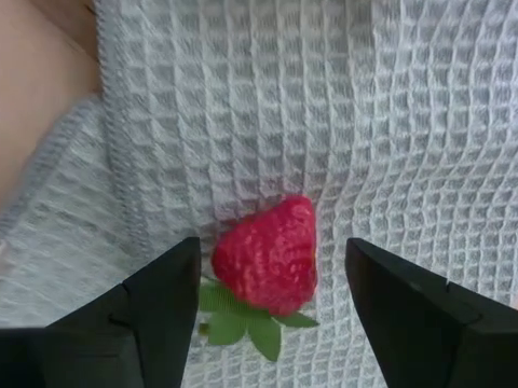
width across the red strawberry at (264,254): 3.3 cm.
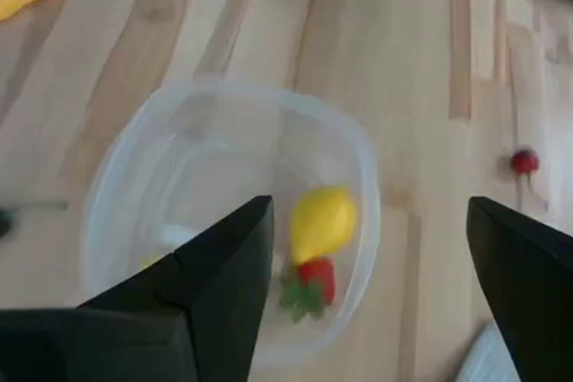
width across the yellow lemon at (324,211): 4.2 cm.
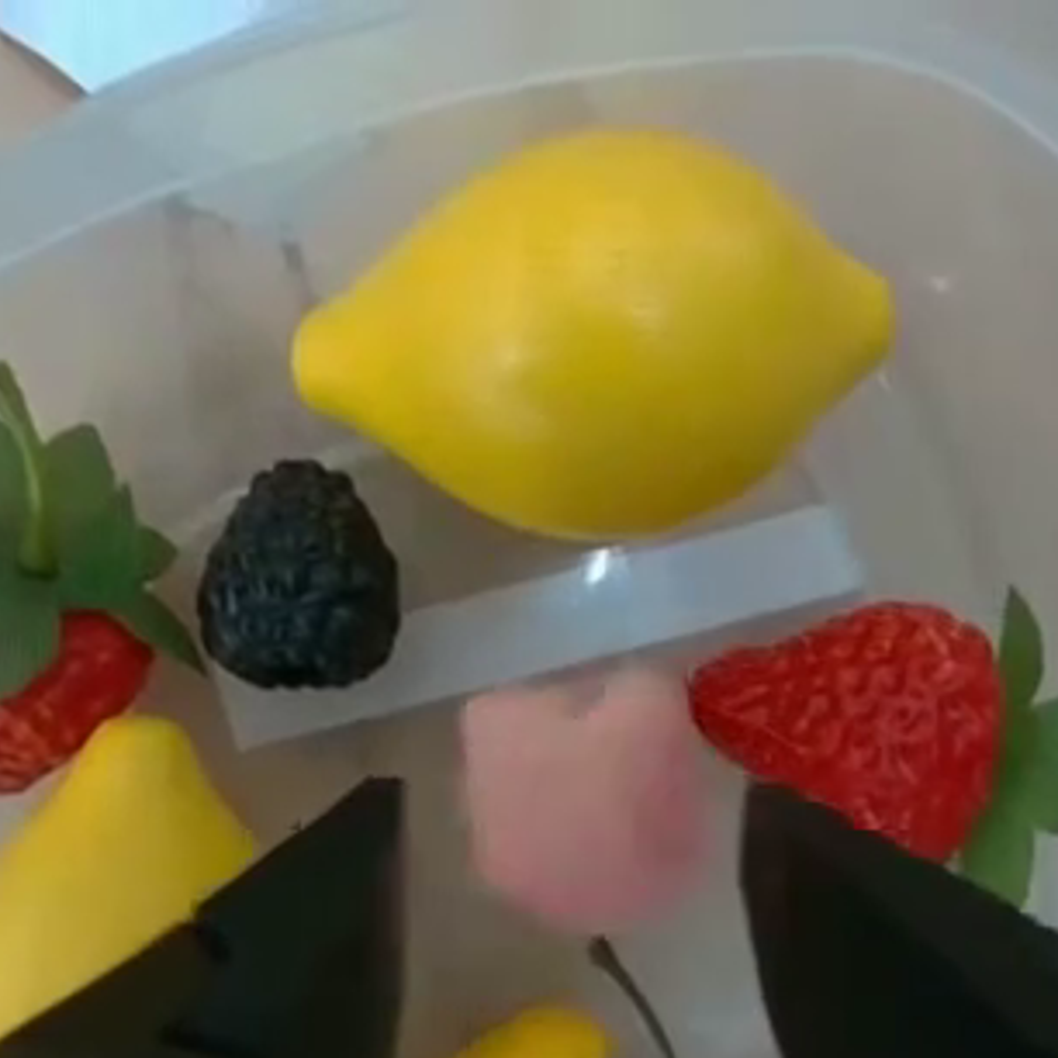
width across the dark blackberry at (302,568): 2.3 cm.
